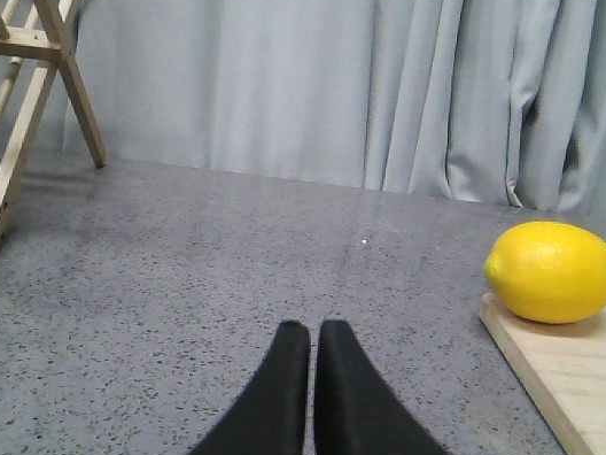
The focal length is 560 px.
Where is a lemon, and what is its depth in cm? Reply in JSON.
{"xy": [552, 271], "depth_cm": 34.3}
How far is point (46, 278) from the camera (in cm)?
38.6
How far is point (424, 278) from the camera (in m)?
0.469
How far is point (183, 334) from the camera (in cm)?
34.0
